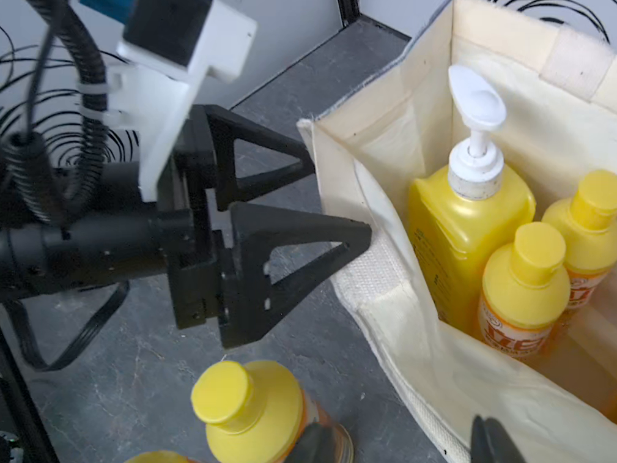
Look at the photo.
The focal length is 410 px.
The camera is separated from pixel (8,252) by 0.21 m.
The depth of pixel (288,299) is 0.22 m.
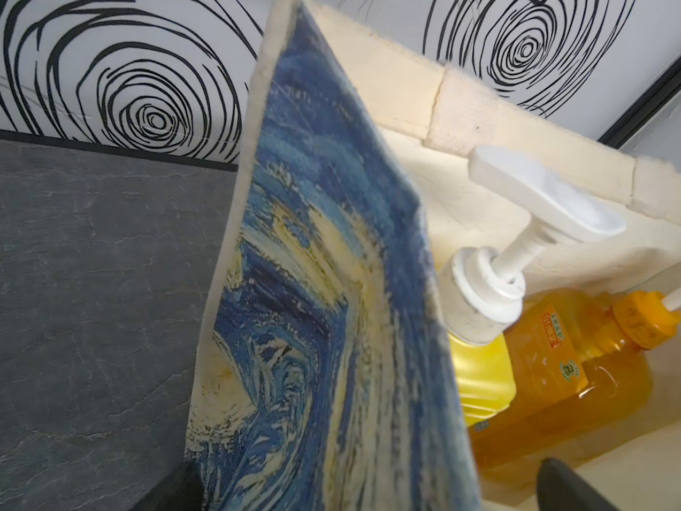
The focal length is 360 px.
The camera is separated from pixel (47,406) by 0.27 m.
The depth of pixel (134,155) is 0.44 m.
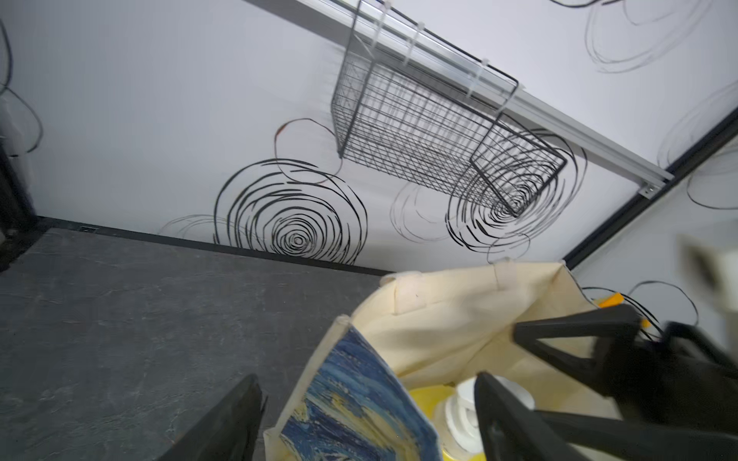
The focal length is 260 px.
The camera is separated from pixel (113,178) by 0.43 m.
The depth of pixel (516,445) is 0.07 m.
